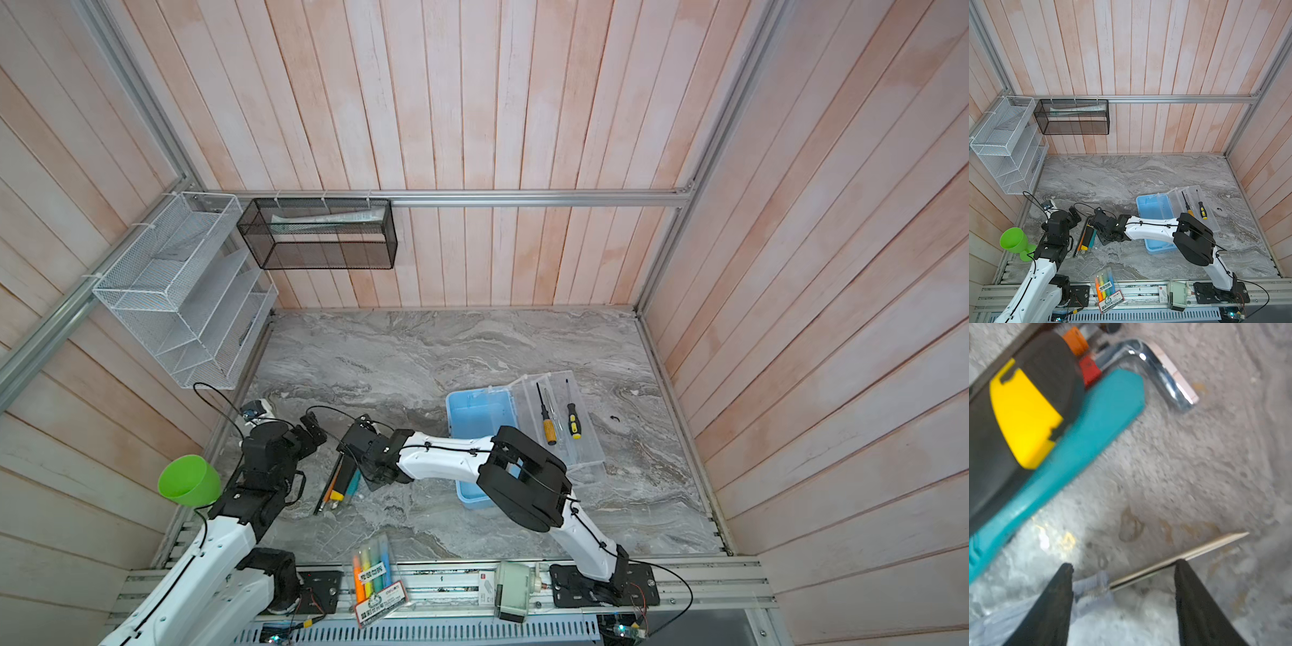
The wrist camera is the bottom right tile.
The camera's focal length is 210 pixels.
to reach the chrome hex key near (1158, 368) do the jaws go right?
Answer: Yep
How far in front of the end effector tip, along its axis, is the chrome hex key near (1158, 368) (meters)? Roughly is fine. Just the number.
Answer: 0.04
